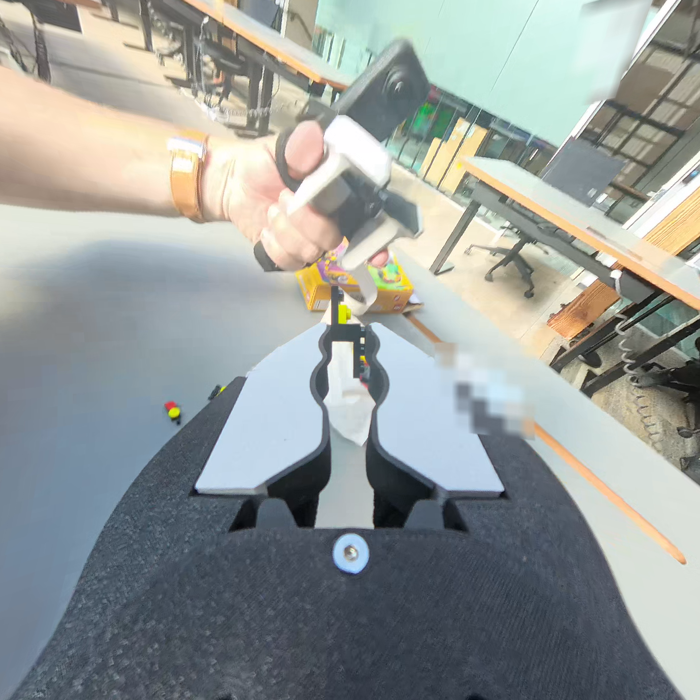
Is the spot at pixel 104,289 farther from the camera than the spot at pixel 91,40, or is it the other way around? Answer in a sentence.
I think the spot at pixel 91,40.

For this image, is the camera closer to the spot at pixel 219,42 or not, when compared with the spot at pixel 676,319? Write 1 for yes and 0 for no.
1

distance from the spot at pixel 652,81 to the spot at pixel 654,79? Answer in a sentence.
My estimate is 0.04 m.

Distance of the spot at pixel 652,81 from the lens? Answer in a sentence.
The depth is 4.49 m.

